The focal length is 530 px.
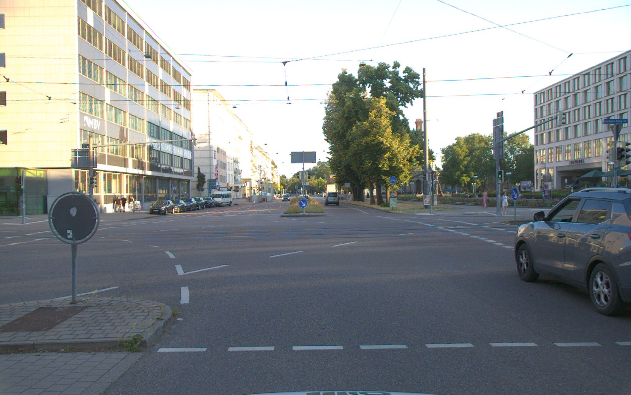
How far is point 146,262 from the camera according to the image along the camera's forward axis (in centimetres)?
1242

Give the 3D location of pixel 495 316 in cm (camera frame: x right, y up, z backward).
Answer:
(229, -153, -695)

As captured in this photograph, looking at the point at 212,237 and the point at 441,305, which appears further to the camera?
the point at 212,237

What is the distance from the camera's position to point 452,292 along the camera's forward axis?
8.65 m

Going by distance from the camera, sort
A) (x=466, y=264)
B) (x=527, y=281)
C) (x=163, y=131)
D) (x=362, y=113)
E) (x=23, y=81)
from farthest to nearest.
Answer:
1. (x=163, y=131)
2. (x=362, y=113)
3. (x=23, y=81)
4. (x=466, y=264)
5. (x=527, y=281)

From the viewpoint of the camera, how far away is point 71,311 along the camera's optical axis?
6.92 meters

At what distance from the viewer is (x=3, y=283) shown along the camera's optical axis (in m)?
10.1

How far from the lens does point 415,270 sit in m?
10.8

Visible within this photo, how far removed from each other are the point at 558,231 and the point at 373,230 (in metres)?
12.8

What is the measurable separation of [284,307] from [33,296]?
435 cm

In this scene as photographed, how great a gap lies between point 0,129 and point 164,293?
47.8 metres

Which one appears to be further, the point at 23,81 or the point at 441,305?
the point at 23,81

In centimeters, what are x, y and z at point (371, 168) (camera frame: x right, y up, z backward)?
(548, 264, -5698)

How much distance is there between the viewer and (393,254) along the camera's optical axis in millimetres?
13449

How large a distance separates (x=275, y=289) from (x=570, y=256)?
4.64m

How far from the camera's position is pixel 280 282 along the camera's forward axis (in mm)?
9536

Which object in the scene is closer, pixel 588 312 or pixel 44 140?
pixel 588 312

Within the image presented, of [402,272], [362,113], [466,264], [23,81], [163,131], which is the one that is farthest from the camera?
[163,131]

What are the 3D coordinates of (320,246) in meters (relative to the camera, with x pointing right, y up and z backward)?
(0.00, -1.44, -15.44)

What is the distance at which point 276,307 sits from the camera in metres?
7.52

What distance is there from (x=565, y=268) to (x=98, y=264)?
32.3 feet

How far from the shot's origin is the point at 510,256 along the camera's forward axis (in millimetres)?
12680

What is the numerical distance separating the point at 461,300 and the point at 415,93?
185 feet
